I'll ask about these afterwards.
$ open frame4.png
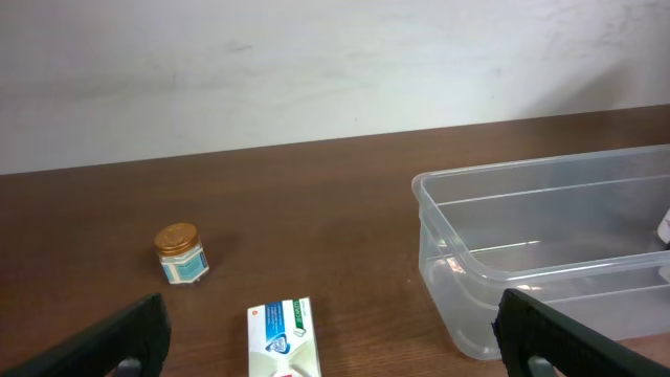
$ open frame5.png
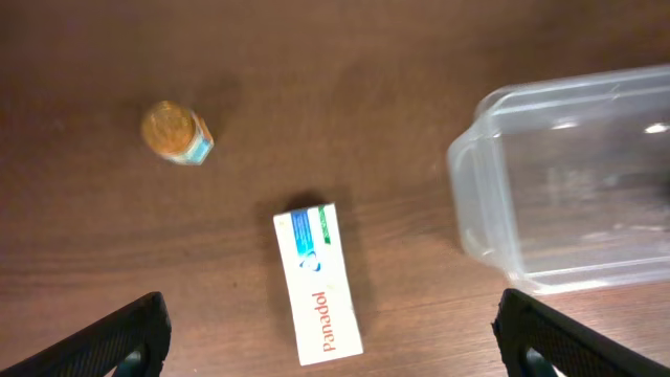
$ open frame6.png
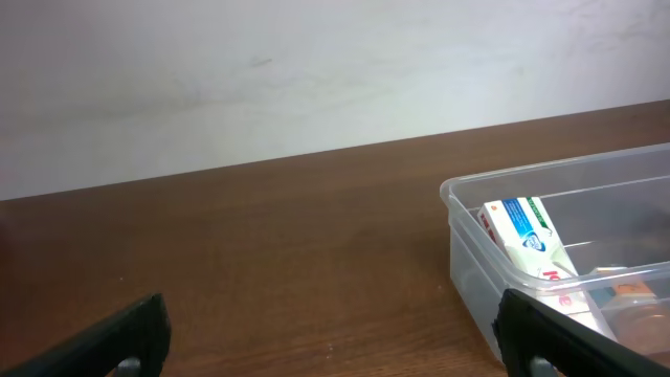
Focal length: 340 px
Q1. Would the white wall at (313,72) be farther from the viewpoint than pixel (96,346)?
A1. yes

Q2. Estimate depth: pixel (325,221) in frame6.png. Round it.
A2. It's roughly 43 cm from the lens.

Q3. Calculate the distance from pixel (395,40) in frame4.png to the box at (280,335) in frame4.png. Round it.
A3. Straight line: 50 cm.

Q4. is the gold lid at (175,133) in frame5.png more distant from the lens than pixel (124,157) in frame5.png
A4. no

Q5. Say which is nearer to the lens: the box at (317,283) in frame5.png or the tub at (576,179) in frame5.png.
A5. The box is nearer.

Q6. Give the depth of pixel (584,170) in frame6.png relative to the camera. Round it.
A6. Roughly 30 cm from the viewpoint.

